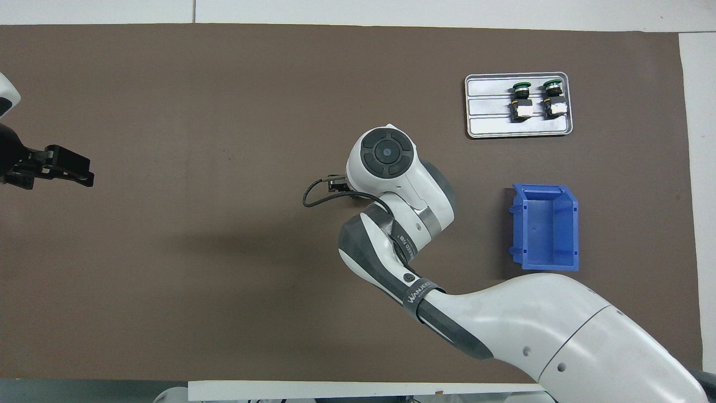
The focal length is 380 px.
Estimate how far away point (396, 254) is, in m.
0.509
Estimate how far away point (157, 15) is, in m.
0.889
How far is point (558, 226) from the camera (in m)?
0.828
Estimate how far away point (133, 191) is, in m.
0.847
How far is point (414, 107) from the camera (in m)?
0.877
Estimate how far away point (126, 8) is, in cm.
89.0
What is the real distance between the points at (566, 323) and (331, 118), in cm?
65.1
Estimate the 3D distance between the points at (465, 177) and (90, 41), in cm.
91.4
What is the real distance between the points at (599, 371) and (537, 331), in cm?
5.7
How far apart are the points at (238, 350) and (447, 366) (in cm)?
44.9
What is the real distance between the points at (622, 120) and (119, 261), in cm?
117.0
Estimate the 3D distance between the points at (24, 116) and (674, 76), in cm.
148.9
